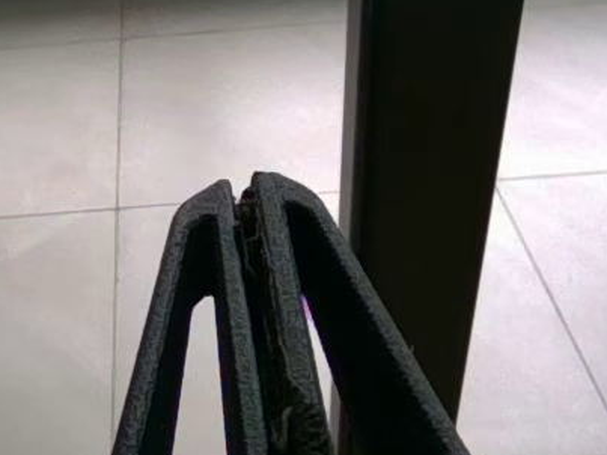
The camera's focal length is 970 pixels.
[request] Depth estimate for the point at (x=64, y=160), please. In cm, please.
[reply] Approximately 166.0 cm.
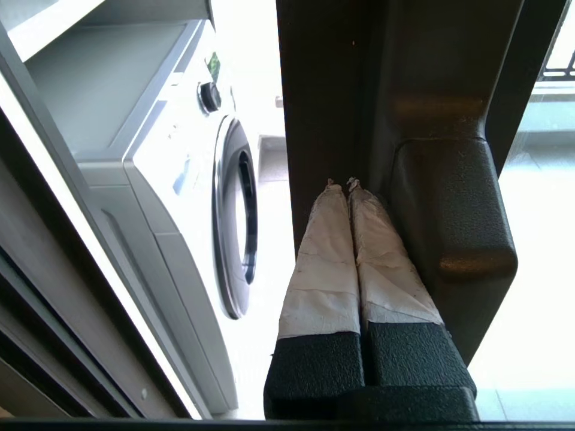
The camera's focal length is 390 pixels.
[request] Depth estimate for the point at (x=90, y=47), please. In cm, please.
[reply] Approximately 80.8 cm.
